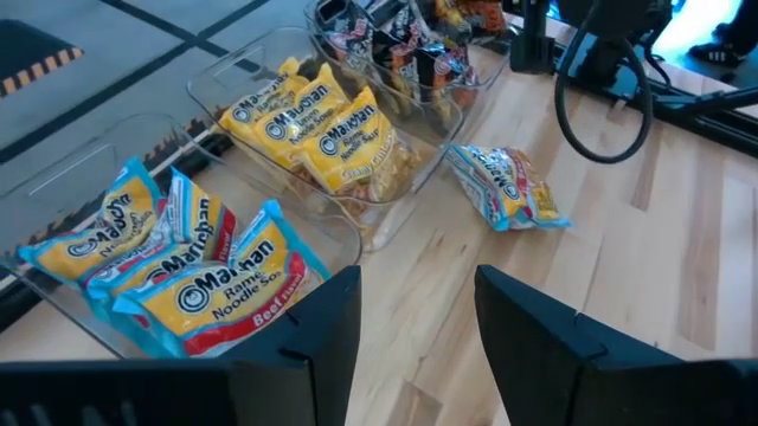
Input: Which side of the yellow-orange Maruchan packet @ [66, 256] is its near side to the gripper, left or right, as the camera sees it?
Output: right
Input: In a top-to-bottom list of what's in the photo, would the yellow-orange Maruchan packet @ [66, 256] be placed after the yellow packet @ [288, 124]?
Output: yes
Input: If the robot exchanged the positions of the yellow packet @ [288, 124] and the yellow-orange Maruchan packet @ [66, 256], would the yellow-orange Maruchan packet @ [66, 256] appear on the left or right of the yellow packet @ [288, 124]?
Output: right
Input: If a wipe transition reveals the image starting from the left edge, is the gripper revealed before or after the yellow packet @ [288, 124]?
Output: after
